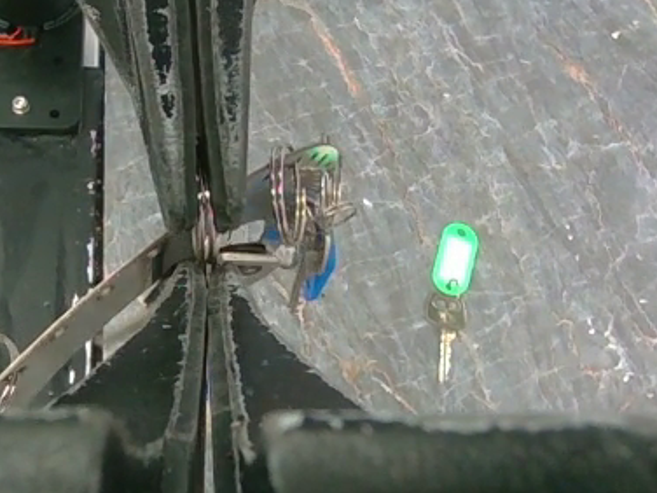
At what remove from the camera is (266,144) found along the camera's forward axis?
18.62 inches

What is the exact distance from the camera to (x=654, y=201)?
0.531 m

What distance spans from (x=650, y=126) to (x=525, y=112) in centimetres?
9.3

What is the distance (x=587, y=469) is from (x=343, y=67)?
495 mm

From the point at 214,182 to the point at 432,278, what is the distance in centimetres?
34.9

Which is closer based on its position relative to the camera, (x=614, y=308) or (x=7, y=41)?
(x=7, y=41)

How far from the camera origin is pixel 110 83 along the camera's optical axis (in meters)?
0.461

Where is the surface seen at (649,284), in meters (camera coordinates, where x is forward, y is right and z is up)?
(0.503, 0.195, -0.022)

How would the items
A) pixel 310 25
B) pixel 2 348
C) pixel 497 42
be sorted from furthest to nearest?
pixel 497 42, pixel 310 25, pixel 2 348

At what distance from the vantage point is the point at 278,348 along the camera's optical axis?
10.1 cm

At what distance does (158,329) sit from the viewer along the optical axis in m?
0.105

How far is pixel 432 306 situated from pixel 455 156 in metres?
0.108

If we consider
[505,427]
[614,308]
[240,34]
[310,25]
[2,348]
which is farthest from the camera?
[310,25]

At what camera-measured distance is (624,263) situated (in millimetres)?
505

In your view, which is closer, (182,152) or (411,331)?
(182,152)

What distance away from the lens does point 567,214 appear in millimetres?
509

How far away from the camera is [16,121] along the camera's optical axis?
0.423 metres

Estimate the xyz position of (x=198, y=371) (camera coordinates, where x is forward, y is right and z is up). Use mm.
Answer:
(93, -16, -15)

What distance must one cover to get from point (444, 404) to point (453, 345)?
3.5 centimetres

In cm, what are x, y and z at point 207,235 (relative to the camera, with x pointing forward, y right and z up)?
(13.1, -2.2, 0.2)

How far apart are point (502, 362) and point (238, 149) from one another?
357 mm

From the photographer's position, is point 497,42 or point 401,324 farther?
point 497,42

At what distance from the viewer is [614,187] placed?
52.7cm
